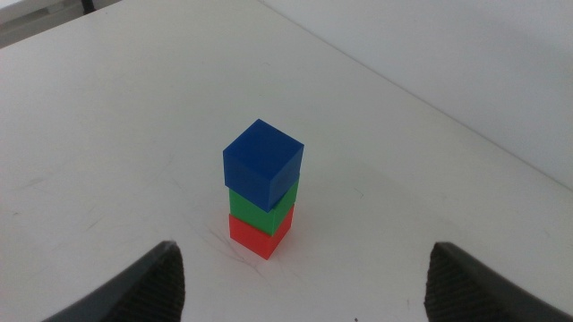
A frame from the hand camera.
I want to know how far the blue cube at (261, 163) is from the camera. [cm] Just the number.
33.9
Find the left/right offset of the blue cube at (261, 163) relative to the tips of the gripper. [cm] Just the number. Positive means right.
-2.8
